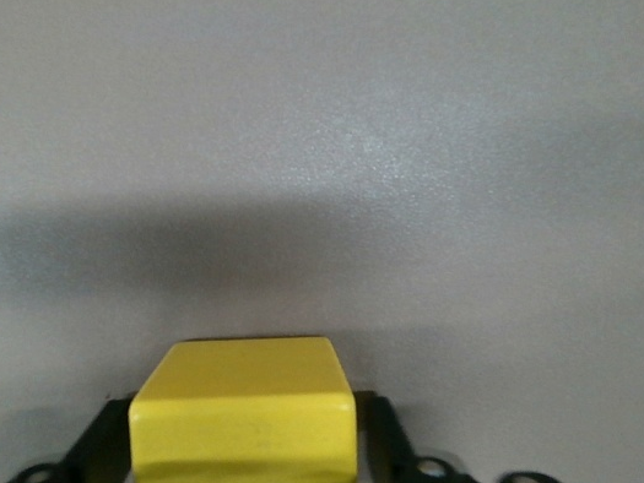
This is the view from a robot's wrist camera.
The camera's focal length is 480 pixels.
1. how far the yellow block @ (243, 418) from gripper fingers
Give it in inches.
2.6
